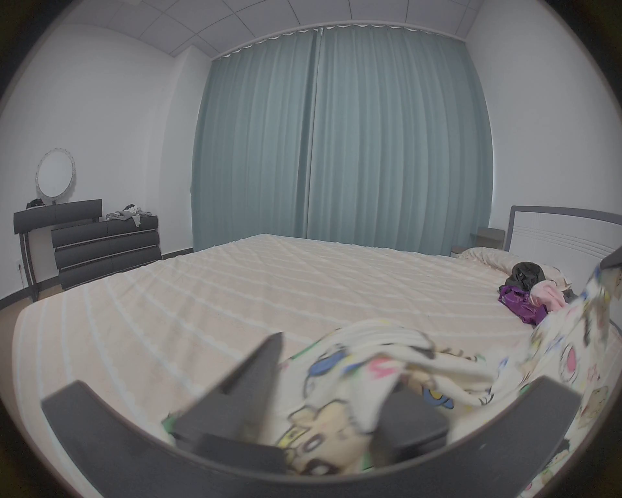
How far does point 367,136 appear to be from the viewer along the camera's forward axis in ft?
3.988

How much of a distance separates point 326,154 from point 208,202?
1419mm

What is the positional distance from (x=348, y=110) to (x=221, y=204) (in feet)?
5.234

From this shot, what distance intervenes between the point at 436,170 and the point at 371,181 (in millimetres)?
582

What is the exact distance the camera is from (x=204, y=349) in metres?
0.205

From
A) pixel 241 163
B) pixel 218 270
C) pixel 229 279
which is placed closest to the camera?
pixel 229 279

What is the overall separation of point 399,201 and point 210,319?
1449 mm

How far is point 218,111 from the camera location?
4.942ft

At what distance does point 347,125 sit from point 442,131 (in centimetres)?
84.5

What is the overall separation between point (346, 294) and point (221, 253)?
0.585 m

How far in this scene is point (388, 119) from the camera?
1.131m

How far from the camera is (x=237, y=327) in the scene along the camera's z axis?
267mm

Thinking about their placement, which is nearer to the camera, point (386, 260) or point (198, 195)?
point (386, 260)

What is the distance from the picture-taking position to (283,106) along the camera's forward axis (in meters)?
1.324

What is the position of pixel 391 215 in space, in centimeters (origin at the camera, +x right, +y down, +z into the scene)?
(68.0, -27.8, 129.8)

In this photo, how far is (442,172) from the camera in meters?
1.108

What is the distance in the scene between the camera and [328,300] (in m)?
0.388

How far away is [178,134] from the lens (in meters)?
1.435

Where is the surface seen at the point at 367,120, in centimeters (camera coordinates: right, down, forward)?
(49.0, -110.1, 118.1)

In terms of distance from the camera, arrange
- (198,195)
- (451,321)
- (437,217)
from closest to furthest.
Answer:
(451,321), (437,217), (198,195)

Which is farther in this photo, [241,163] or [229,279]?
[241,163]

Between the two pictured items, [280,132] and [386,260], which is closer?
[386,260]

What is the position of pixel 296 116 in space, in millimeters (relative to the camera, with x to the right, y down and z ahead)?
(-128, -1237, 1319)
